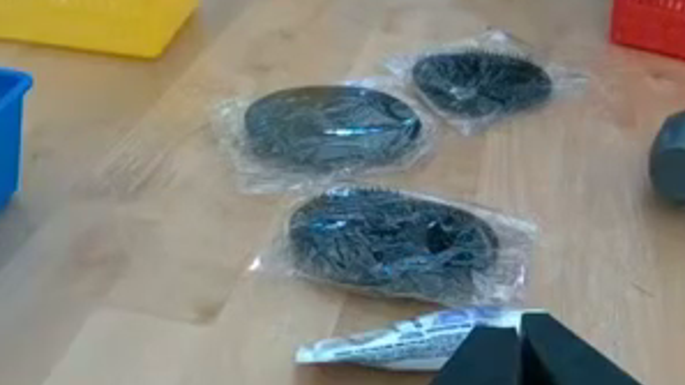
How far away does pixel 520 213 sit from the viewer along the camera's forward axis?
14.83 inches

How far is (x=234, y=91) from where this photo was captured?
45.9 cm

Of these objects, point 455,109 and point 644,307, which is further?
point 455,109

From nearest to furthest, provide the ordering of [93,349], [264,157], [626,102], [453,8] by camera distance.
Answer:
[93,349] → [264,157] → [626,102] → [453,8]

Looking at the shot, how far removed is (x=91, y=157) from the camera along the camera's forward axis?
1.303 feet

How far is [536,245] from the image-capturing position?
1.168 ft

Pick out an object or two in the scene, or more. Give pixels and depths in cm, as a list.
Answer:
- discs (393, 236): 35.2 cm

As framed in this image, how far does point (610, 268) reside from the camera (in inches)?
13.53

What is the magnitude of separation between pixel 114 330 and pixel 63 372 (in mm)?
25

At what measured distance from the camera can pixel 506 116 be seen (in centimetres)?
45.5

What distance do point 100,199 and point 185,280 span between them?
0.235ft

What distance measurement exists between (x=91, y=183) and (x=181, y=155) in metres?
0.046

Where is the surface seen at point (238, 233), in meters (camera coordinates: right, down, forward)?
(-0.046, 0.019, 0.353)

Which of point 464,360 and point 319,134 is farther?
point 319,134

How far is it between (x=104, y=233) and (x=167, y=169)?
54mm

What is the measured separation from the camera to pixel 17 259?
1.093 feet

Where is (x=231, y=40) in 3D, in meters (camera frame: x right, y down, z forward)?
(-0.071, -0.101, 0.513)

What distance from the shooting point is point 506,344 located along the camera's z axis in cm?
9.1
